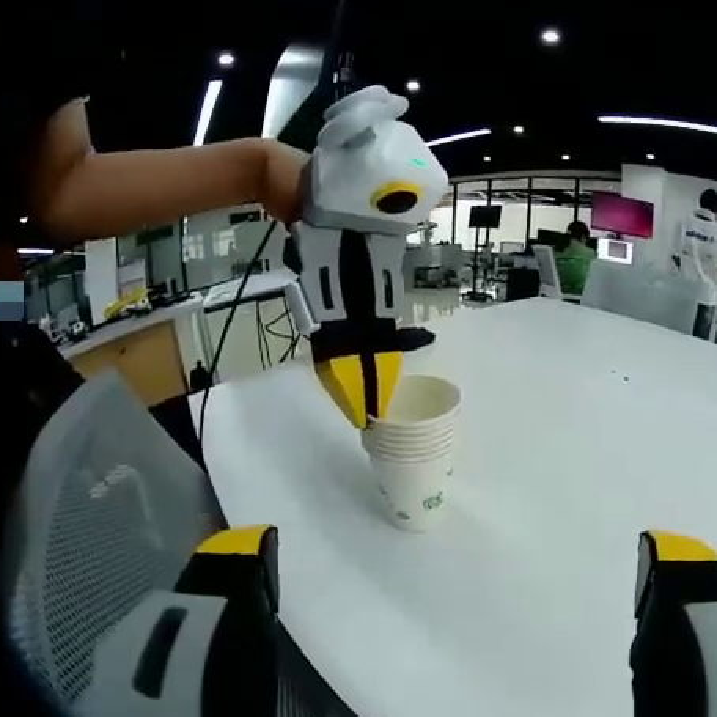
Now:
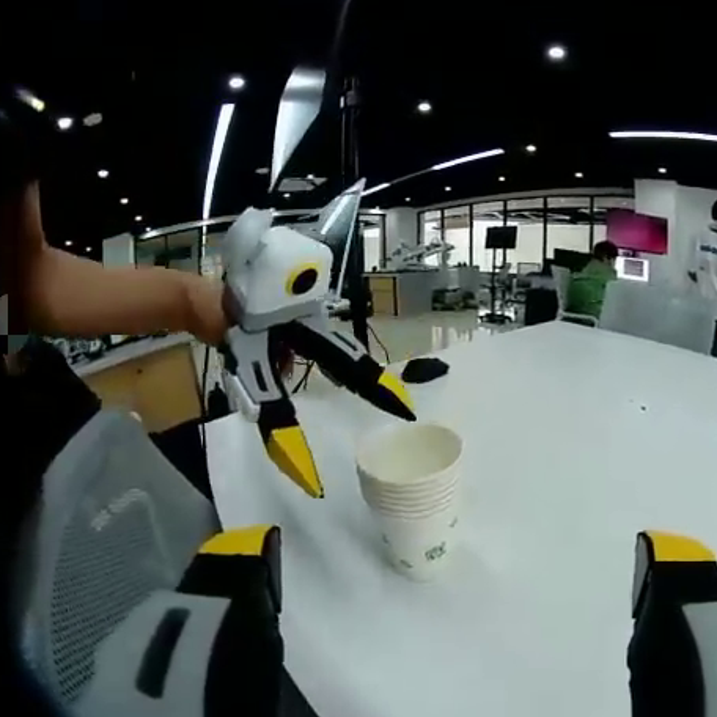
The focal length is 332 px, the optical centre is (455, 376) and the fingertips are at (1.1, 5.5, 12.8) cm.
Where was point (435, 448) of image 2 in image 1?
[435, 394]
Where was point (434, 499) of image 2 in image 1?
[434, 443]
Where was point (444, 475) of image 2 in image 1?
[444, 420]
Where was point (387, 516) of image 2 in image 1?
[387, 461]
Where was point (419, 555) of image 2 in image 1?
[416, 504]
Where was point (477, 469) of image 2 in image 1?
[467, 428]
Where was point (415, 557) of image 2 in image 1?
[413, 506]
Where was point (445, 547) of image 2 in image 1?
[442, 497]
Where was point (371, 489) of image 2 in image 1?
[373, 435]
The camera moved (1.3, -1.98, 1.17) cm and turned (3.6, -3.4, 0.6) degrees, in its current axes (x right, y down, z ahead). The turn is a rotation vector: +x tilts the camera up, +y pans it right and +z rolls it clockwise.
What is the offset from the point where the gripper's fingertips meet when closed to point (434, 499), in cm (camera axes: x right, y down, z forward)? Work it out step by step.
Match in image 1: (434, 443)
Lens distortion: too large to triangulate
Depth by eye: about 19.9 cm
Right of the camera: about -1.3 cm
Down from the camera: about 7.7 cm
Offset = (right, down, depth) - fingertips = (-1.3, 7.7, 19.9) - (1.1, 5.5, 12.8) = (-2.4, 2.2, 7.1) cm
Between the fingers? no
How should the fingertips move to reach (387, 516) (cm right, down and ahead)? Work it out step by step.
Match in image 1: (387, 461)
Lens distortion: too large to triangulate
Depth by eye: about 20.3 cm
Right of the camera: about -4.5 cm
Down from the camera: about 9.3 cm
Offset = (right, down, depth) - fingertips = (-4.5, 9.3, 20.3) - (1.1, 5.5, 12.8) = (-5.6, 3.8, 7.5) cm
Between the fingers? no
